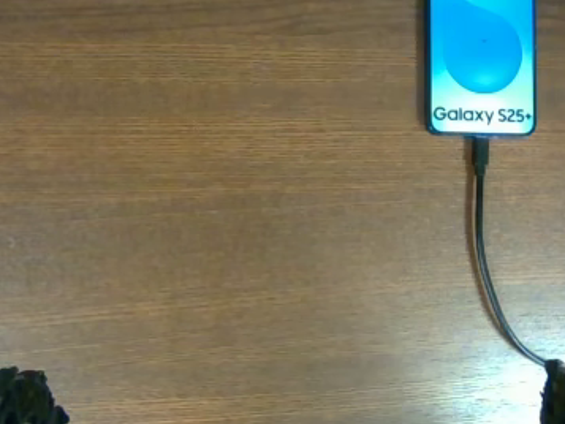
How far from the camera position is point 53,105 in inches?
12.05

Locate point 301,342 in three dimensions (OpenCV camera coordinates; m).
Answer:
(0.012, 0.082, 0.322)

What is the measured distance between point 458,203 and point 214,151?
16.2 cm

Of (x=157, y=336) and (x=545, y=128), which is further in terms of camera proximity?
(x=545, y=128)

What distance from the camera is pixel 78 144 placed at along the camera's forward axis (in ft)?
1.009

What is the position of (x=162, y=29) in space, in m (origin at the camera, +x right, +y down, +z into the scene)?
(-0.073, -0.111, 0.315)

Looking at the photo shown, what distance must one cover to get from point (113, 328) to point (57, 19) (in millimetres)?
185

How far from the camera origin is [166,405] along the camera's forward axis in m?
0.311

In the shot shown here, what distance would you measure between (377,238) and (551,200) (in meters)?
0.127

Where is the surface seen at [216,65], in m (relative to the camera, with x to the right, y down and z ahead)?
(-0.041, -0.090, 0.318)

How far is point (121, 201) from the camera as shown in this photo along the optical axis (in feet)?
1.017

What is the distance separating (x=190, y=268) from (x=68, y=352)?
85 millimetres

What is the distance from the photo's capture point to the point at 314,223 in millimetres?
324

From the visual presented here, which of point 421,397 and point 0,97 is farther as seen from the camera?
point 421,397

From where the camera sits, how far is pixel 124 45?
1.023 feet

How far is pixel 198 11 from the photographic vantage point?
1.042 ft

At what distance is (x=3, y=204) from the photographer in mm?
302

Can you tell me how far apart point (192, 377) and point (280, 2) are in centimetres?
23.9

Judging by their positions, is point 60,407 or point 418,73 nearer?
point 60,407

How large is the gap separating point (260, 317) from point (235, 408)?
5.8cm

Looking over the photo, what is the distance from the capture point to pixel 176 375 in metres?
0.312
